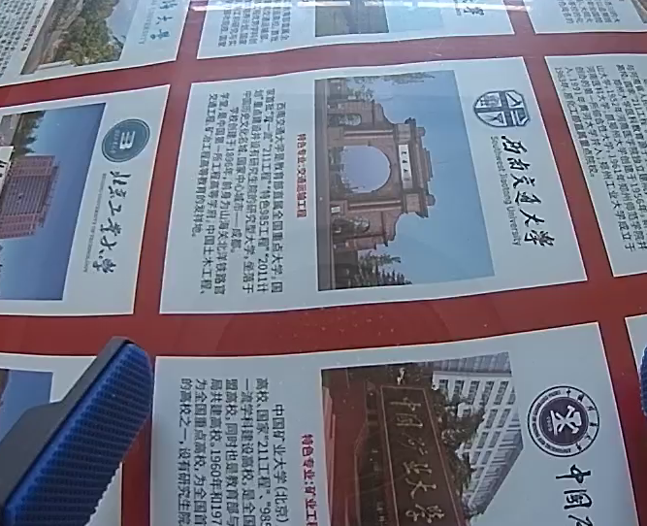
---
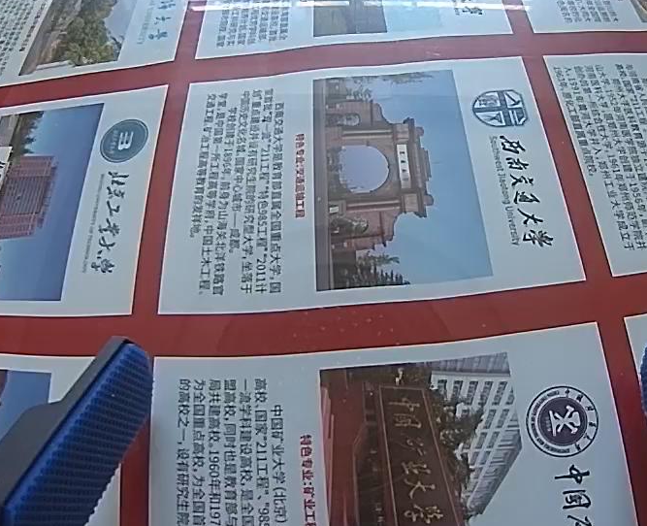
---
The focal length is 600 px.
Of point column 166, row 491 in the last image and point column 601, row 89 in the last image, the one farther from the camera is point column 601, row 89 in the last image.
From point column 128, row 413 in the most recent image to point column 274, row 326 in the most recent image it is 37 millimeters.
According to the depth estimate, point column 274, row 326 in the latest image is 127 millimeters from the camera.
